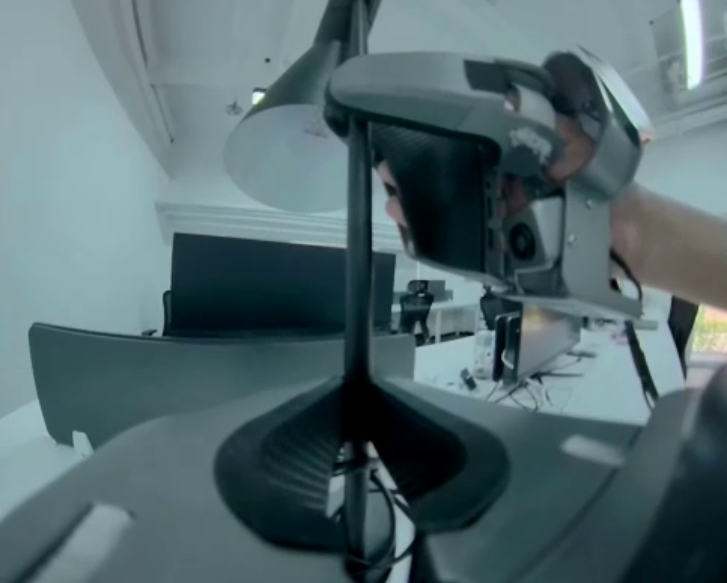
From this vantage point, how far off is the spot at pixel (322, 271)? ~589 mm
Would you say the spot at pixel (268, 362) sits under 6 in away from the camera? No
